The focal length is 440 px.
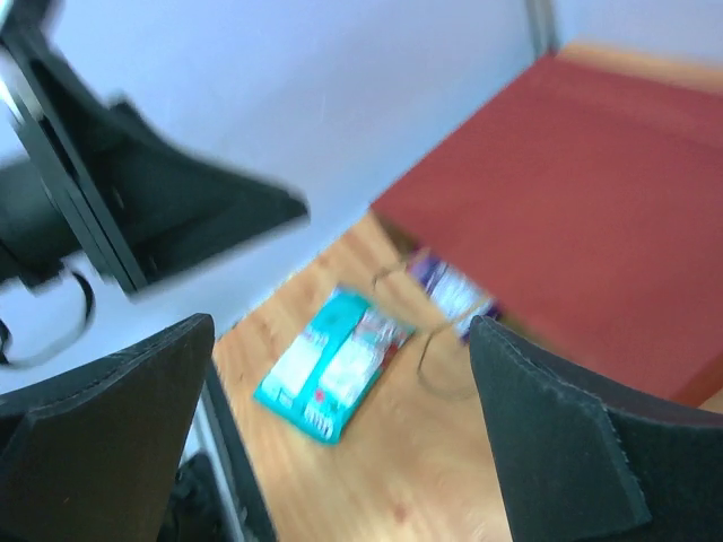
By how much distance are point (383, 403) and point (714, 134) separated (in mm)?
361

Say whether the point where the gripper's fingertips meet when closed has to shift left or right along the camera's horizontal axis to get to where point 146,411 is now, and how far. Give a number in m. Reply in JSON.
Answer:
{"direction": "left", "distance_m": 0.044}

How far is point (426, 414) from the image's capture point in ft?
1.394

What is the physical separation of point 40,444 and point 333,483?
403mm

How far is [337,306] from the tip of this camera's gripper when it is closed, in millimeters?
371

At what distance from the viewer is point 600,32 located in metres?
0.603

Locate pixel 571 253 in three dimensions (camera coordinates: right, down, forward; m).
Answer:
(0.154, -0.011, 0.316)

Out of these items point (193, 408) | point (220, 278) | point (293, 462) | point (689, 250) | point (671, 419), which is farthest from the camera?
point (220, 278)

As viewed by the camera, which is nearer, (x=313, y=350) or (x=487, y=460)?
(x=487, y=460)

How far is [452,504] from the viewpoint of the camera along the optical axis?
370mm

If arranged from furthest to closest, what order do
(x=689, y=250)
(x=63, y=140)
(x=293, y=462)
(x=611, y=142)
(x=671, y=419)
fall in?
(x=293, y=462), (x=611, y=142), (x=689, y=250), (x=63, y=140), (x=671, y=419)

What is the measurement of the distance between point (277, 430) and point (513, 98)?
0.438m

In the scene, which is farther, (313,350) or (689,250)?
(313,350)

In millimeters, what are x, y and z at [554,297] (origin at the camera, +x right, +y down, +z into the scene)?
(135, 20, 302)

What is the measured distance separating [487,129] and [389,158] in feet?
0.867

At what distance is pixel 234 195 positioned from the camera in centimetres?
19.5

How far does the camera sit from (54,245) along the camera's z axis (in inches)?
8.17

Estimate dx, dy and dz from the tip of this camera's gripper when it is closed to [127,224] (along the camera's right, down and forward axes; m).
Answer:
(-0.088, -0.037, 0.029)

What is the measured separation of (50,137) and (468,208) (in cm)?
31.0

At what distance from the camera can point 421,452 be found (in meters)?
0.406

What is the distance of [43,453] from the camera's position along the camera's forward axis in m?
0.070

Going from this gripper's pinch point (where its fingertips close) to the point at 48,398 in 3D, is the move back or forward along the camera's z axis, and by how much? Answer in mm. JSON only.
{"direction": "back", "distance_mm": 71}

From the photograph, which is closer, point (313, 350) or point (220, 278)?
point (313, 350)

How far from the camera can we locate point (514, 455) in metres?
0.109

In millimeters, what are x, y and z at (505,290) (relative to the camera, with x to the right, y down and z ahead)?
(108, 17, 322)

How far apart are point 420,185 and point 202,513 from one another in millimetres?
398

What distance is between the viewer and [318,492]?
429mm
